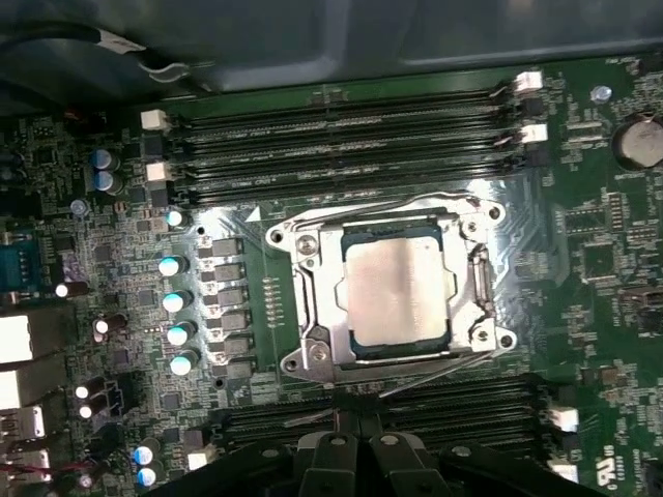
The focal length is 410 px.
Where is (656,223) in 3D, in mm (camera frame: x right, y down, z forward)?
(146, -14, 182)

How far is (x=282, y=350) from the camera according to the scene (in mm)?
179

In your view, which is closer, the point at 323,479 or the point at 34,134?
the point at 323,479

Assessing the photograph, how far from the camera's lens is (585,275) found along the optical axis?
18.2cm

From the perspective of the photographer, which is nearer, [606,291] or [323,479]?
[323,479]

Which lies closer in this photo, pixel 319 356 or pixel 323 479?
pixel 323 479

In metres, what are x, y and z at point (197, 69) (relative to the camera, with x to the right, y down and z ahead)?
(-0.053, -0.072, 0.160)

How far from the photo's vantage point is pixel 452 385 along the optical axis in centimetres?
18.0

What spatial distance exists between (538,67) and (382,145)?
7.7 centimetres

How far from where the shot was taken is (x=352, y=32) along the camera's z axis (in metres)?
0.143

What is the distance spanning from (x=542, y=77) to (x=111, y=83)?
18.0 cm

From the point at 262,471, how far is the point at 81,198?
141 mm

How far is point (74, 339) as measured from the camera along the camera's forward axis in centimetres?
17.5

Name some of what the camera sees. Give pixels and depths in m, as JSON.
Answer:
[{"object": "cpu", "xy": [399, 289], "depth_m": 0.172}]

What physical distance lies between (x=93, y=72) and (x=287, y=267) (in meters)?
0.104

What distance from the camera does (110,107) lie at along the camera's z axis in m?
0.176

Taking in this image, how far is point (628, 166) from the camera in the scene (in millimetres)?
178

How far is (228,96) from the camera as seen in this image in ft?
0.575
